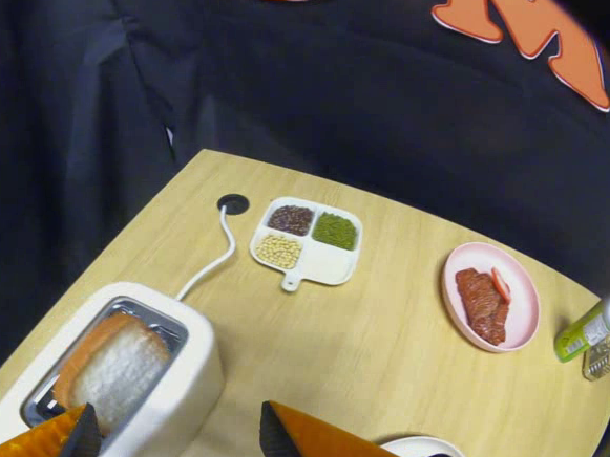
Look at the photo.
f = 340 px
How far back from the lens is the white divided tray located at (327, 269)?
(A) 487 millimeters
(B) 222 millimeters
(C) 101 millimeters
A
Measure the white divided tray located at (327, 269) to the toaster located at (169, 404), straight line.
(A) 326 millimeters
(B) 184 millimeters
(C) 104 millimeters
A
Depth estimate for the point at (51, 429), please.
(A) 8 millimeters
(B) 18 millimeters
(C) 82 millimeters
(D) 38 millimeters
C
